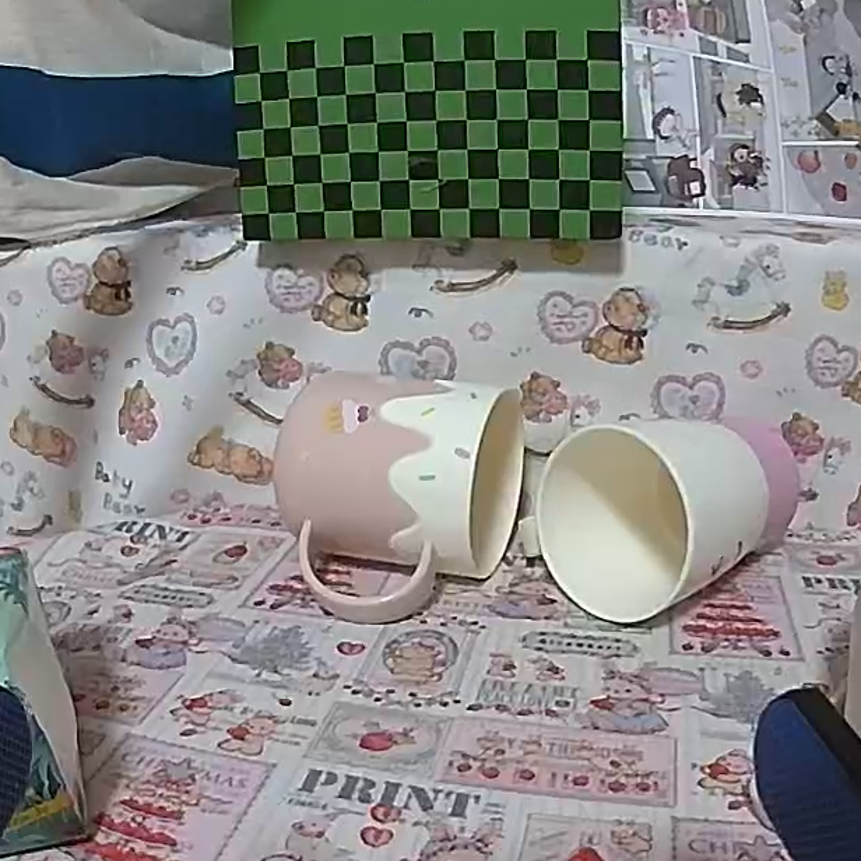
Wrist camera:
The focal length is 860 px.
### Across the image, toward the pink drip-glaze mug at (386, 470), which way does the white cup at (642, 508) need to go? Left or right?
left

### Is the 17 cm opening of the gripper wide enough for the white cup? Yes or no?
Yes.

